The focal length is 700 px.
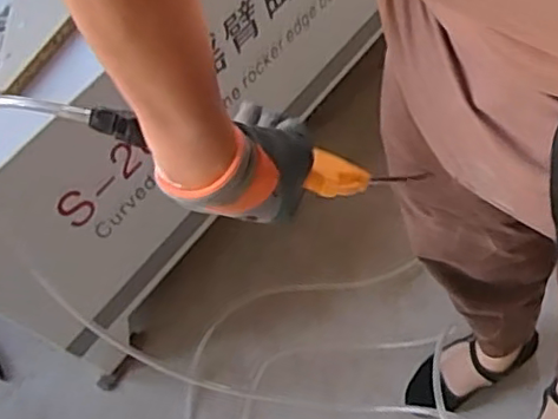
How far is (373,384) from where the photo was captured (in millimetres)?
1247

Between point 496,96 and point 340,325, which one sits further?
point 340,325

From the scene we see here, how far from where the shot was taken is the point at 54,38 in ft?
3.053

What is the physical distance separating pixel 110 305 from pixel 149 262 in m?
0.090

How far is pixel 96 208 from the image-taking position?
3.424 feet

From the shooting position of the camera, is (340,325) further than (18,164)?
Yes

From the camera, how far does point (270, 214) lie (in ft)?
1.676

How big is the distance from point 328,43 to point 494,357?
25.15 inches

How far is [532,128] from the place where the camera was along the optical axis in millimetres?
355

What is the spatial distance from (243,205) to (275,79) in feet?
2.535

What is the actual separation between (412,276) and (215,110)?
3.110 feet

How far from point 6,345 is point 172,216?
18.06 inches

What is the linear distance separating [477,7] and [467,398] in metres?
0.999

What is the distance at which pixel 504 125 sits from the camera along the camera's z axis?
367 millimetres

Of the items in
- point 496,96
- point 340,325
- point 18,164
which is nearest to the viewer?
point 496,96

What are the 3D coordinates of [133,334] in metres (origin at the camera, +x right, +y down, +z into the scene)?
(-0.258, 0.229, 1.352)

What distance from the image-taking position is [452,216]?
673 mm

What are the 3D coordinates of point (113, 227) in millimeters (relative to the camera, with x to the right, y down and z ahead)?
(-240, 25, 1098)

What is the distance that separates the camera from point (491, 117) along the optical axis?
1.218 feet

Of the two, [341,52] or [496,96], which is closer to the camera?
[496,96]

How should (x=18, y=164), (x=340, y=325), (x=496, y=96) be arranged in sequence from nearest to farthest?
(x=496, y=96), (x=18, y=164), (x=340, y=325)

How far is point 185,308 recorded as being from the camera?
52.47 inches

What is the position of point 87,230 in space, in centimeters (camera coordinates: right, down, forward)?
(-26.7, 2.9, 106.0)
